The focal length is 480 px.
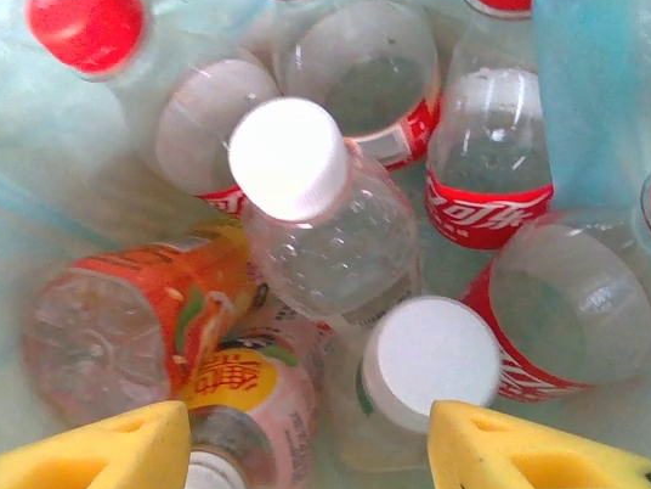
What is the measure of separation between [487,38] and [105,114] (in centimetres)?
13.4

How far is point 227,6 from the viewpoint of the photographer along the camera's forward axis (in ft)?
0.526

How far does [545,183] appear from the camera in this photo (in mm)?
172

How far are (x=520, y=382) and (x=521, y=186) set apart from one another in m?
0.075

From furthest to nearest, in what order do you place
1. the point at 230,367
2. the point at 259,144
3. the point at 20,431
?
the point at 230,367 > the point at 20,431 > the point at 259,144

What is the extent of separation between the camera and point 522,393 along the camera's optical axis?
0.196 m

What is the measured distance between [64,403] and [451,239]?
171mm

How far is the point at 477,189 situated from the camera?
0.587 ft

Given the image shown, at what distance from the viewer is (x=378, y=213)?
16.1 cm

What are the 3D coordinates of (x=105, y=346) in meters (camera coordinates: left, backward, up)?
(0.076, -0.162, -0.035)

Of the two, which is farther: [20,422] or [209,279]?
[209,279]

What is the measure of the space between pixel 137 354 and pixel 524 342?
0.133 meters

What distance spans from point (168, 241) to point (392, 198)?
108 millimetres

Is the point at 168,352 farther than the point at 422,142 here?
No

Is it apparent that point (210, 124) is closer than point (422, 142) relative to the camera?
Yes

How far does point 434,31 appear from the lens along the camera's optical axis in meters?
0.173

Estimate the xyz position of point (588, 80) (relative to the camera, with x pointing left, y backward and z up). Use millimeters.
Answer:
(-69, -127, 43)

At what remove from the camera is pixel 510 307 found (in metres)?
0.169

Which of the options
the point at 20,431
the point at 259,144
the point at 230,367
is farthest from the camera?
the point at 230,367

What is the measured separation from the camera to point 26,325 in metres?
0.165

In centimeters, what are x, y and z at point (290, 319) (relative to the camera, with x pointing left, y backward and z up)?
(2.0, -26.8, -4.2)

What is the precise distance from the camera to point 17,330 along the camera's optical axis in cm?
16.2

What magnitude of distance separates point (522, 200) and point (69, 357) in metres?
0.173
